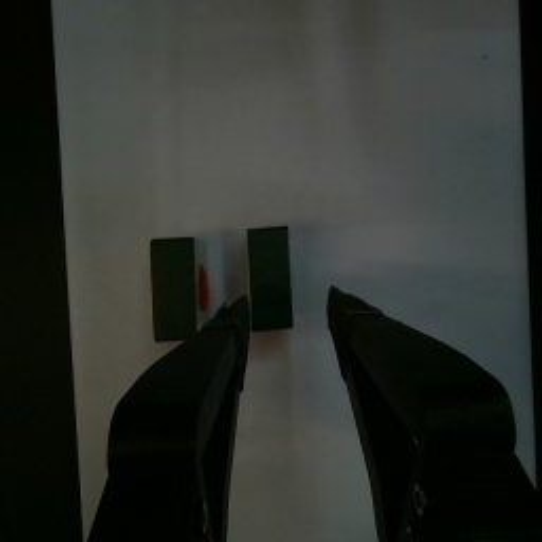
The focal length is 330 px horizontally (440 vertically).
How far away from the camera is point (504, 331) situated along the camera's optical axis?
19.2 centimetres

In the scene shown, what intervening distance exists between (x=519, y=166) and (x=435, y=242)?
0.199ft

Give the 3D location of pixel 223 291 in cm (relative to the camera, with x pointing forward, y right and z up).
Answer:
(18.7, -2.8, -0.8)

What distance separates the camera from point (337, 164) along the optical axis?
0.617 feet

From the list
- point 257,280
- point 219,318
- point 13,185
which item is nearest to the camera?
point 219,318

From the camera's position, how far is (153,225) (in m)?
0.185

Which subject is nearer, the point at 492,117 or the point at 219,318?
the point at 219,318

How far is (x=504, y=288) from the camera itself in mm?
192

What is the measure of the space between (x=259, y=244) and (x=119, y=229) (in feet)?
0.277

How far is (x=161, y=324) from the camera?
0.507 feet

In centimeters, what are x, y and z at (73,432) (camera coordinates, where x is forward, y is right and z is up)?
(18.5, -11.3, -6.8)

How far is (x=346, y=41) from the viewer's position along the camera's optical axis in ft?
0.616

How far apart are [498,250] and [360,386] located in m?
0.131

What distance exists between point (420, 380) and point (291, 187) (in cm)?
12.5

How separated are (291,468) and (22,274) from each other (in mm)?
173

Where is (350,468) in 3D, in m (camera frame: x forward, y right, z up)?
(0.190, 0.045, -0.085)

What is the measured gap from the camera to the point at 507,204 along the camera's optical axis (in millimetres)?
191

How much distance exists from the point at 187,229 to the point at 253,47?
86 mm

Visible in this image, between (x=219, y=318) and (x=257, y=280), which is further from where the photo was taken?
(x=257, y=280)

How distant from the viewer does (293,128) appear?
18.7 cm

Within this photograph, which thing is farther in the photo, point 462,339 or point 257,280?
point 462,339

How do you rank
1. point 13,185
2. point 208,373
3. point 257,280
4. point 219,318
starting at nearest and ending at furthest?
1. point 208,373
2. point 219,318
3. point 257,280
4. point 13,185

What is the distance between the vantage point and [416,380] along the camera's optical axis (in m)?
0.078
